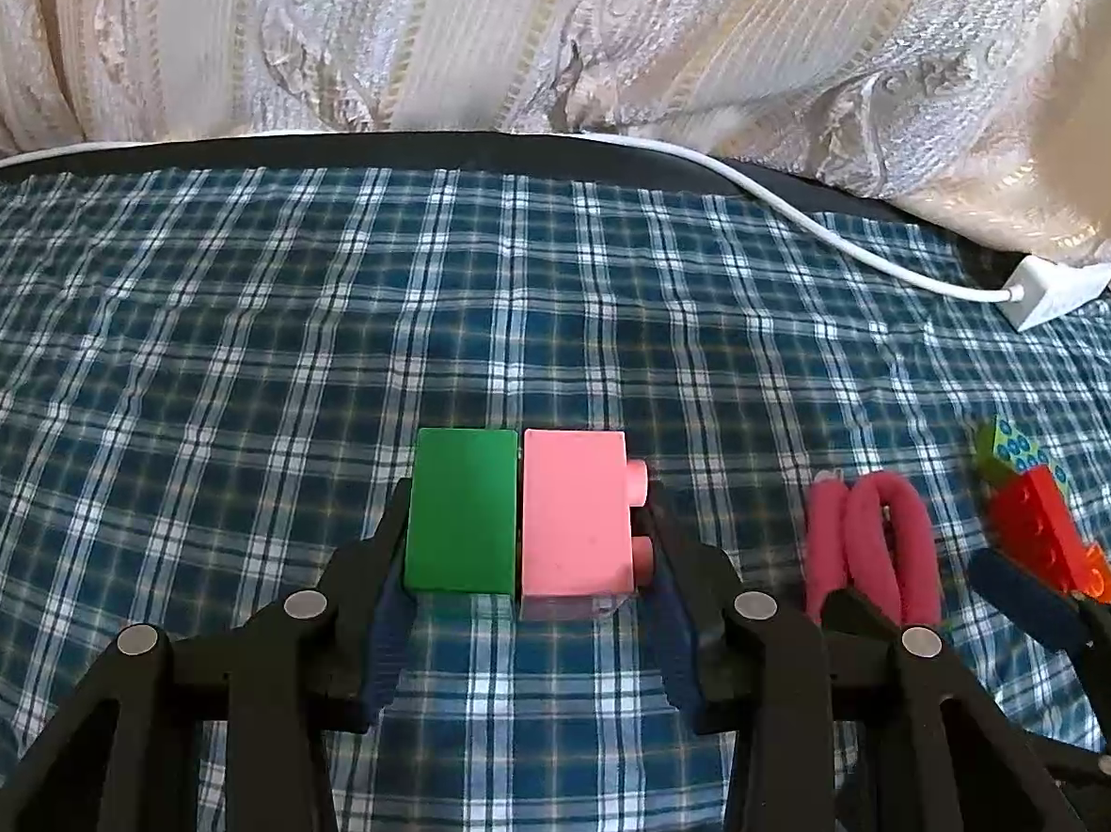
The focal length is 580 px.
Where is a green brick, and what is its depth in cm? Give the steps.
Location: (465, 484)
Edges: (410, 508), (517, 513)
Span in the image = √((517 - 410)² + (513 - 508)²) = 107 px
Actual span ≈ 1.9 cm
Distance from the camera = focal length × actual span / span in the image = 580 × 1.9 / 107 = 10.3 cm
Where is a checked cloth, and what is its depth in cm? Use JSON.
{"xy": [62, 408], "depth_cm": 18.8}
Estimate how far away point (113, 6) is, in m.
0.238
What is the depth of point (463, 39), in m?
0.283
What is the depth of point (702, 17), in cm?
26.1
